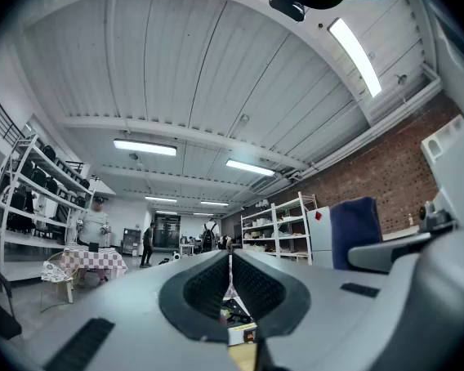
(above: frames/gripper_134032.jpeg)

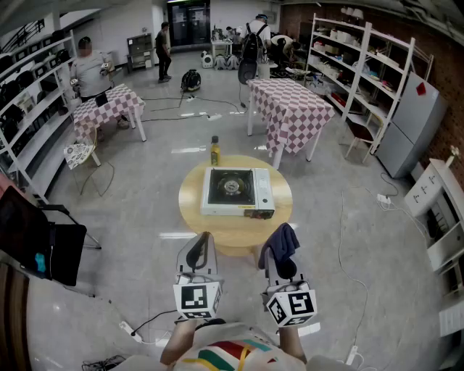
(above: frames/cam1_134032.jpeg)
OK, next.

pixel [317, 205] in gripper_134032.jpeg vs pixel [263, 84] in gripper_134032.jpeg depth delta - 4.9 ft
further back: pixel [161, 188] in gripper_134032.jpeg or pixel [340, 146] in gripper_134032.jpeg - pixel [161, 188] in gripper_134032.jpeg
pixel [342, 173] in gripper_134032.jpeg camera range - 7.9 ft
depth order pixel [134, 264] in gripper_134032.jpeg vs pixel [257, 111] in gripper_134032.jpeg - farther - pixel [134, 264] in gripper_134032.jpeg
